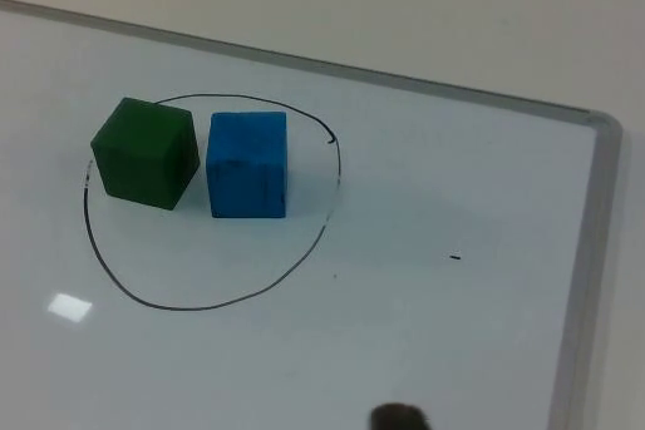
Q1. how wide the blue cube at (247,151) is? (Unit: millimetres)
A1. 50

